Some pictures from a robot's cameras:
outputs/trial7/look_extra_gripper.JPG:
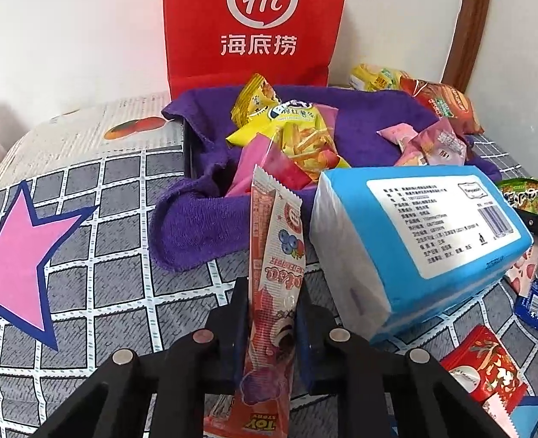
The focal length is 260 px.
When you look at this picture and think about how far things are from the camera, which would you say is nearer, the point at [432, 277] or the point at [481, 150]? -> the point at [432, 277]
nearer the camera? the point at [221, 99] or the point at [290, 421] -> the point at [290, 421]
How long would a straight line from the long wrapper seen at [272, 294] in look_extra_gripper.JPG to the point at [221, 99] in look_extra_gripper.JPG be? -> 10.1 inches
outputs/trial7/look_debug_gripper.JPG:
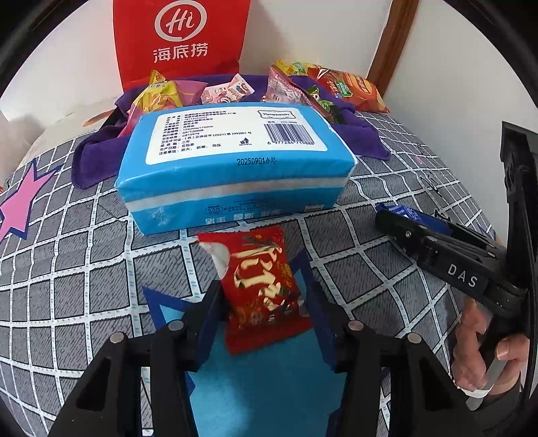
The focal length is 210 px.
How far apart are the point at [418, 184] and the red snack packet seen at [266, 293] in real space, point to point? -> 10.7 inches
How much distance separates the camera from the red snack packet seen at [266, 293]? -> 4.2 inches
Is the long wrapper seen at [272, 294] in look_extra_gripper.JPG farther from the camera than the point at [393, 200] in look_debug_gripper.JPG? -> no
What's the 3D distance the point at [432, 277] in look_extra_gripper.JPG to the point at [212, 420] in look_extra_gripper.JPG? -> 4.3 inches
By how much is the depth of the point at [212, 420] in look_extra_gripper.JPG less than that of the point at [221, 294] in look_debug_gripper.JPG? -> 1.1 inches
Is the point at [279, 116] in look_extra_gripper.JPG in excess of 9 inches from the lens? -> no
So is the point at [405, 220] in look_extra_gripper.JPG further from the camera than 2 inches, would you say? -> yes
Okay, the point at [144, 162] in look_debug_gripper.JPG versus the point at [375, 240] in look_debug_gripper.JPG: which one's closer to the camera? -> the point at [144, 162] in look_debug_gripper.JPG
